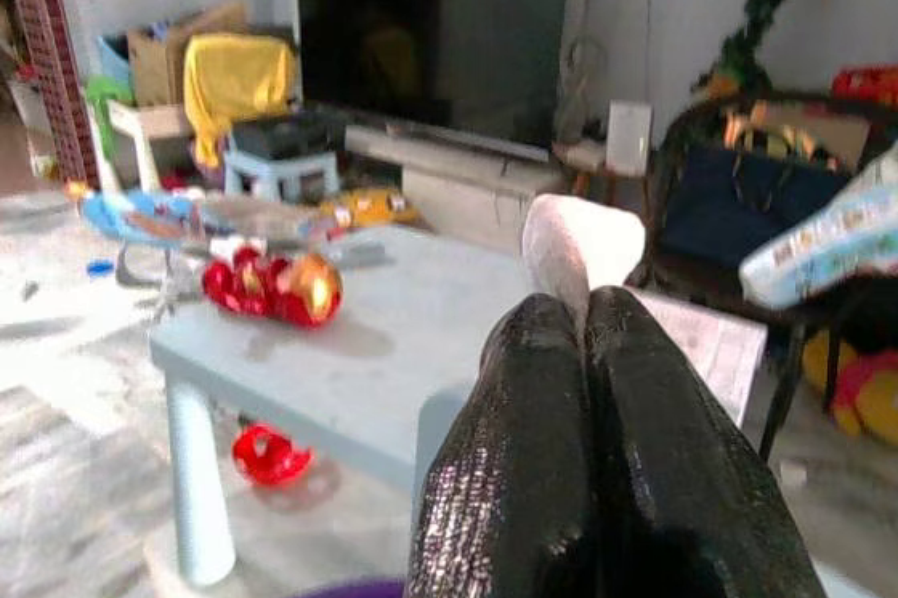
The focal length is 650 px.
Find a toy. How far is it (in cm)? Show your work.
Position in the image: (297, 290)
Opposite edges: (202, 277), (341, 294)
Apparent size = √((341 - 202)² + (294 - 277)²) = 140 px
Physical size ≈ 20.0 cm
Distance = focal length × physical size / apparent size = 650 × 20.0 / 140 = 92.9 cm
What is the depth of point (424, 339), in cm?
90.1
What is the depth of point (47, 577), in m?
1.038
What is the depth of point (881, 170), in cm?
115.7
